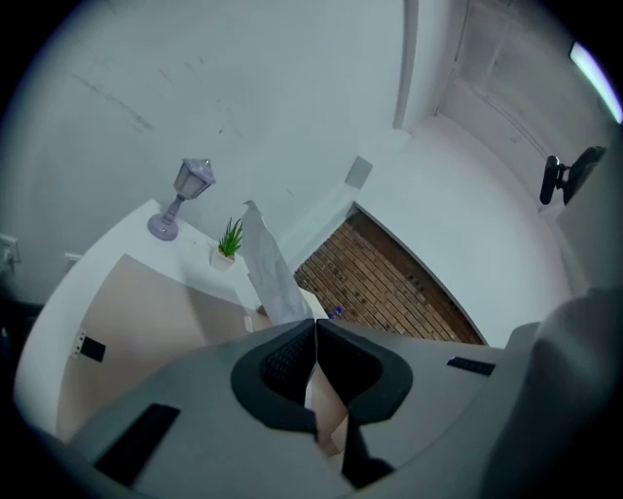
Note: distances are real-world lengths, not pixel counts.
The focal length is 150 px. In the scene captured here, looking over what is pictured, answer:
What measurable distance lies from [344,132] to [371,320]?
1.237 meters

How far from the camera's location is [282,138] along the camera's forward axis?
0.466 meters

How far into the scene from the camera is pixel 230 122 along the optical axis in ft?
1.007

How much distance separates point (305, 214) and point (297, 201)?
0.183m

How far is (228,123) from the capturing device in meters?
0.305

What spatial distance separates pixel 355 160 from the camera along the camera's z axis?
2.941ft

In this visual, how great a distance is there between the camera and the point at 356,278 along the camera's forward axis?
108.8cm

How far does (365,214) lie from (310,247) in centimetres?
52.3

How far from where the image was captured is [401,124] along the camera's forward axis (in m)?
0.796

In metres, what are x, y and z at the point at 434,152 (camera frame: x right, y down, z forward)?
(1.045, -0.822, 0.900)

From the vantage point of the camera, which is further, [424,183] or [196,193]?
[424,183]

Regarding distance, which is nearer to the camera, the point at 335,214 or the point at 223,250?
the point at 223,250

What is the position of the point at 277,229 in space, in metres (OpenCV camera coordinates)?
(-0.215, -0.120, 0.899)

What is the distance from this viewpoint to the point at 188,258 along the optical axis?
0.838 feet

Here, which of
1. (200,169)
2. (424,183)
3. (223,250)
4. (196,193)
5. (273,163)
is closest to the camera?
(200,169)

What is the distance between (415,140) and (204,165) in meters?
1.548

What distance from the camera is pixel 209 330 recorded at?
0.187 metres

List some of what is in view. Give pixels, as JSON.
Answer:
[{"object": "paper", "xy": [271, 273]}]
